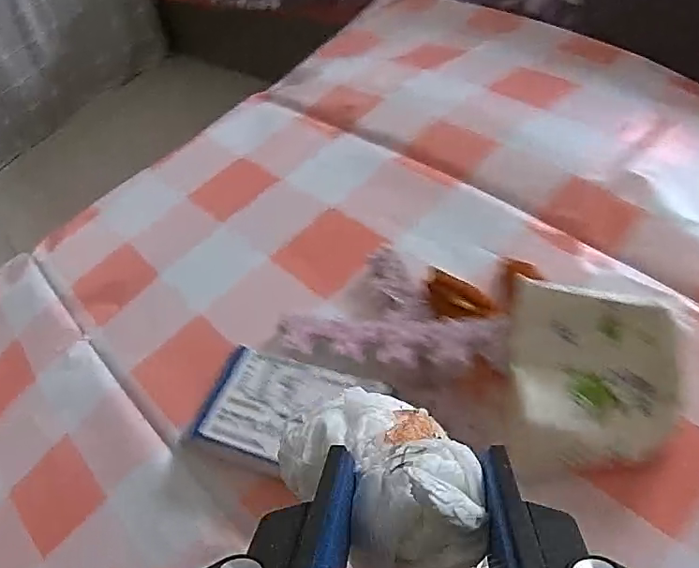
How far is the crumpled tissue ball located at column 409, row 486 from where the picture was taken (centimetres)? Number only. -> 10.8
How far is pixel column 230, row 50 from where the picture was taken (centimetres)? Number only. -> 118.2
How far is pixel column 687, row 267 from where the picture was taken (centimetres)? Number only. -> 29.6
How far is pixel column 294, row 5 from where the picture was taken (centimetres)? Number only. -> 83.5
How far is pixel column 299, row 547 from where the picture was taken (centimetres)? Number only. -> 8.7
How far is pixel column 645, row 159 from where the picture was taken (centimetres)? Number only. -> 36.1
